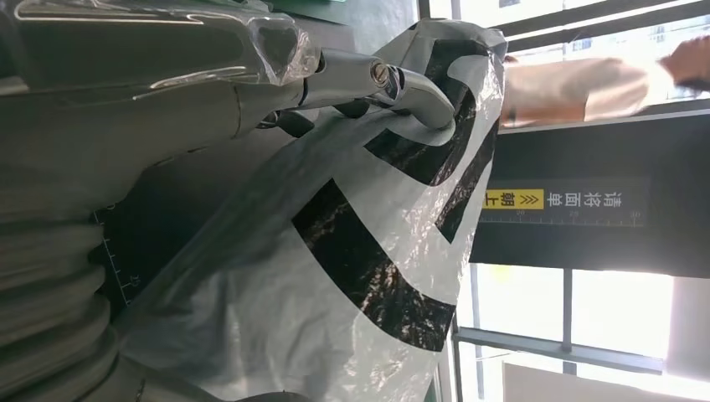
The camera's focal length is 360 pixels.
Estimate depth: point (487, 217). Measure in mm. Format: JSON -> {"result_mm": 394}
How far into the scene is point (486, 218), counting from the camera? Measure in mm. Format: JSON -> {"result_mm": 395}
